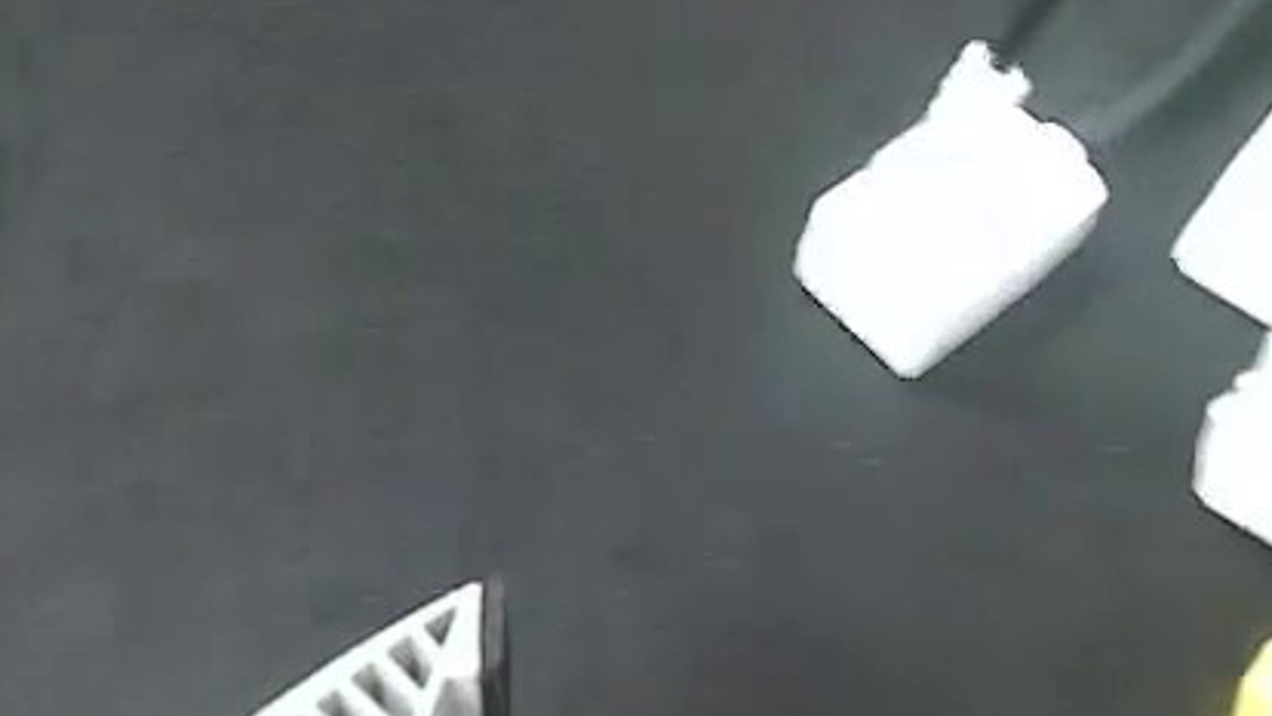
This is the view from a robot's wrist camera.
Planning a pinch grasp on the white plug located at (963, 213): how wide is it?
2.0 inches, roughly.
